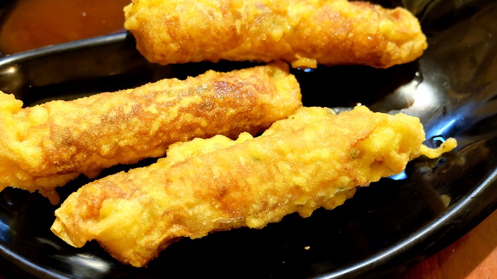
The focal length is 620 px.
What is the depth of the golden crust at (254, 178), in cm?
20.4
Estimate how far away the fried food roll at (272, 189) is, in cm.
20.4
